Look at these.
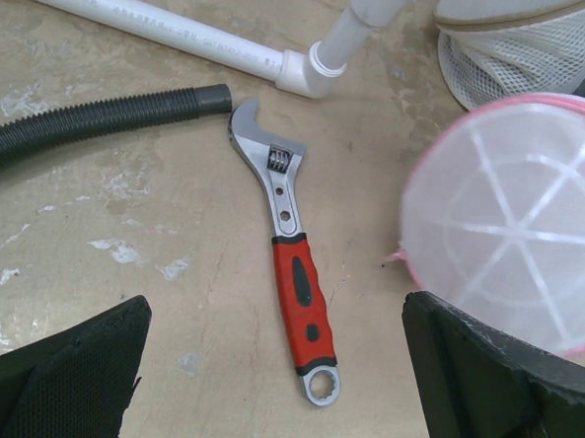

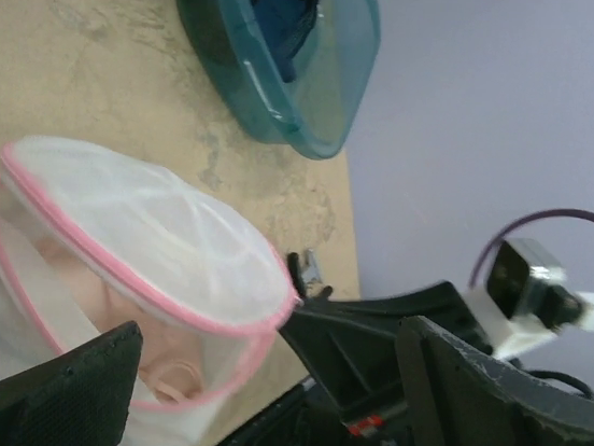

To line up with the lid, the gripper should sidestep left.
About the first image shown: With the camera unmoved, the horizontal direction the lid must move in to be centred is left.
